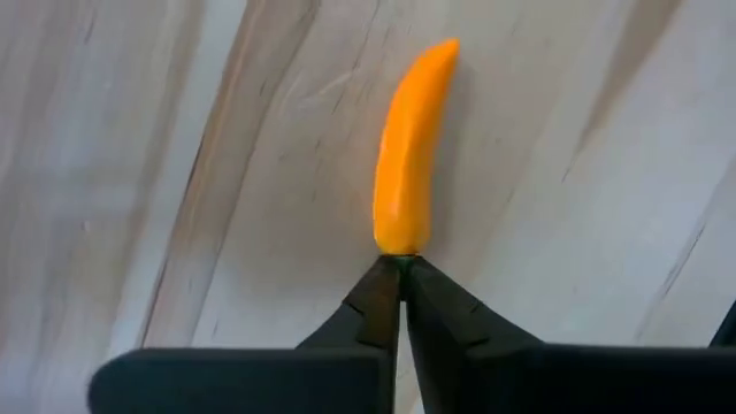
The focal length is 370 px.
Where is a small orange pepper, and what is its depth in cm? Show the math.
Pixel: (403, 188)
Endpoints: (394, 255), (426, 50)
Size in the image = sqrt((426 - 394)^2 + (255 - 50)^2) = 207 px
Actual size: about 5.1 cm
Distance from the camera = focal length * actual size / size in the image = 370 * 5.1 / 207 = 9.1 cm
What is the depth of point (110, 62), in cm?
7.3
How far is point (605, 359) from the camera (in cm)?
3.5
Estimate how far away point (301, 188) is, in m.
0.091
